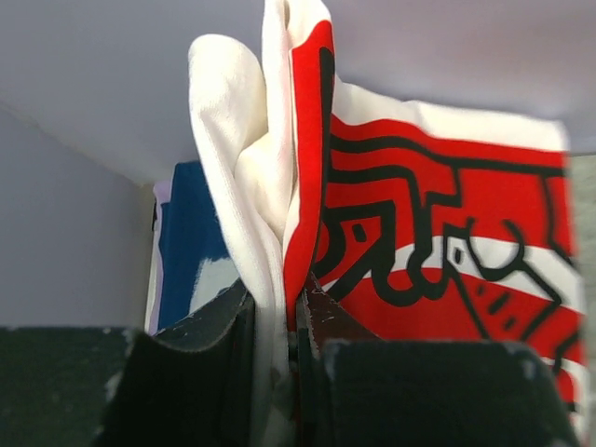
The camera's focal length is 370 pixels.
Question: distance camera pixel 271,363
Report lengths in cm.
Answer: Around 10.1 cm.

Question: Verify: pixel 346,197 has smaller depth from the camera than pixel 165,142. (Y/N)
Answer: Y.

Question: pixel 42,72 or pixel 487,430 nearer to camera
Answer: Pixel 487,430.

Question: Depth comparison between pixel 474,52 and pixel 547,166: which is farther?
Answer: Pixel 547,166.

